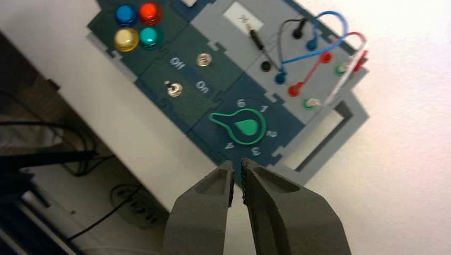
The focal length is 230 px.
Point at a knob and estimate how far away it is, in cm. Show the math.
Location: (241, 126)
Edge pixels: (237, 110), (237, 142)
Span in the image = 142 - 110 = 32 px
True span ~ 3.7 cm
Depth = focal length * true span / span in the image = 230 * 3.7 / 32 = 26.6 cm
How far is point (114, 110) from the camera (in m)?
0.391
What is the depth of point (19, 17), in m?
0.424
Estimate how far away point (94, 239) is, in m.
0.452
